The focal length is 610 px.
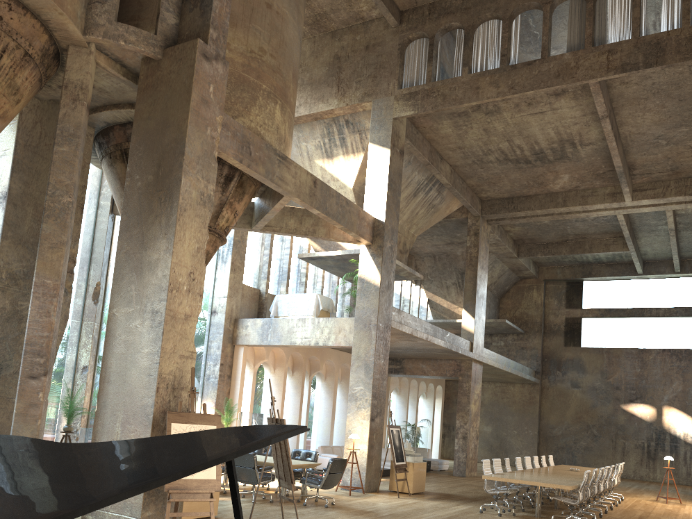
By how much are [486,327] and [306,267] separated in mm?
11449

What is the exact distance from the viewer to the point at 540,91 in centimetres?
1350

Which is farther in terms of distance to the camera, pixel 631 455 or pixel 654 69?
pixel 631 455

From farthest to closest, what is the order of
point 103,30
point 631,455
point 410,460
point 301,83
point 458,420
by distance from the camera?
point 410,460 > point 631,455 > point 458,420 > point 301,83 > point 103,30

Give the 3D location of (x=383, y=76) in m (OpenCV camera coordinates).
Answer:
(0.91, -4.43, 15.63)

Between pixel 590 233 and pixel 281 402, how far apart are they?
45.5 feet

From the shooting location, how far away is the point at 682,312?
2578 cm

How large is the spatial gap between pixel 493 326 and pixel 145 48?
21353 mm

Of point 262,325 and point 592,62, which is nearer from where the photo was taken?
point 592,62

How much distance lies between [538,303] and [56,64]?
2397 centimetres

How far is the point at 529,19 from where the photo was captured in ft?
62.5

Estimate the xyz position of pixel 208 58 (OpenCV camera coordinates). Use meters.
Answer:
(-1.87, -2.71, 8.74)

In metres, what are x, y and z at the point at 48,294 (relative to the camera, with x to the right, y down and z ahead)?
(-3.85, 0.45, 7.92)

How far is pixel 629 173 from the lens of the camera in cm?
1831

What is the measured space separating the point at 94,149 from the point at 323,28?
24.2 ft

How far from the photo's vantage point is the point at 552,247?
2520 centimetres

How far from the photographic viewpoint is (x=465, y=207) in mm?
20631

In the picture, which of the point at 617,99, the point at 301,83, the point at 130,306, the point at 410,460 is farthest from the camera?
the point at 410,460

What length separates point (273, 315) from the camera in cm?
1672

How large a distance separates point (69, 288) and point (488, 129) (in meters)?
11.1

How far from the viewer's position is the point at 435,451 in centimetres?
2791

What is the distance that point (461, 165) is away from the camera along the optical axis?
1878cm

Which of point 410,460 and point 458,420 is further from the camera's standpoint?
point 410,460
